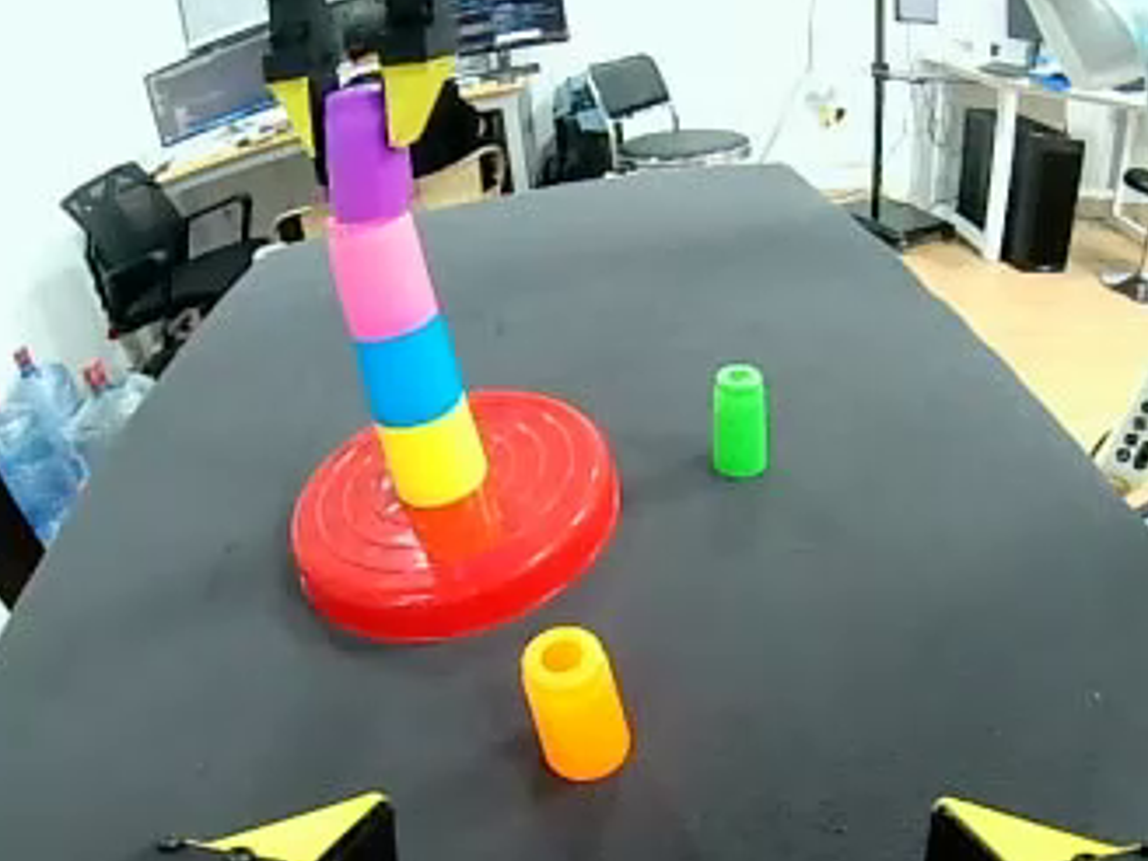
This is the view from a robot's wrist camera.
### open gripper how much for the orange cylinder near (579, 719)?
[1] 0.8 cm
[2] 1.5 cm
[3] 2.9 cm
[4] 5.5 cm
[3]

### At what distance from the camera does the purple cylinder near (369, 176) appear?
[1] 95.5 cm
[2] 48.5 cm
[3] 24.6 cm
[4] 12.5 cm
[3]

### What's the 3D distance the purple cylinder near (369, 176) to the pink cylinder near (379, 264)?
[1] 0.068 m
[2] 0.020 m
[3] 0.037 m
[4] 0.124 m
[3]

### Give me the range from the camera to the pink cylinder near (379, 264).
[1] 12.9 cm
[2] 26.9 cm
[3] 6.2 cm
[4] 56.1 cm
[2]

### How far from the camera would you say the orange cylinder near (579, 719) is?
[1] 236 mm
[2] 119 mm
[1]

